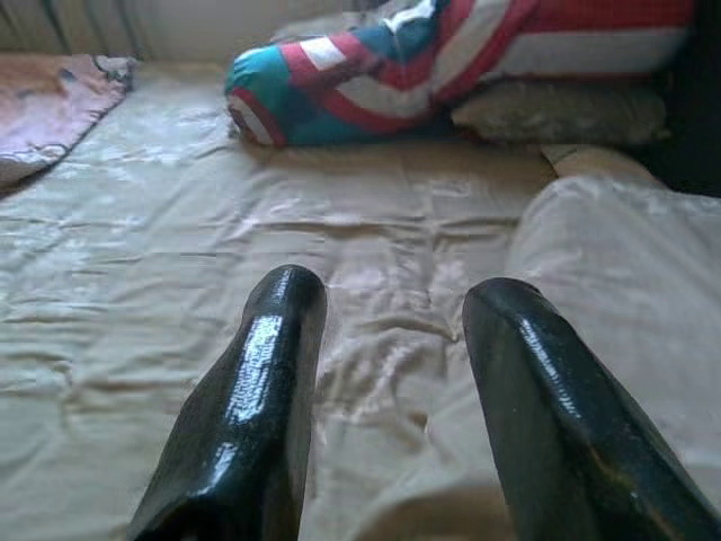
Between the surface at [430, 383] and the surface at [26, 160], the more distant from the lens is the surface at [26, 160].
Given the surface at [509, 112] and the surface at [447, 249], the farther one from the lens is the surface at [509, 112].
The surface at [223, 191] lies at roughly 32.4 inches from the camera.
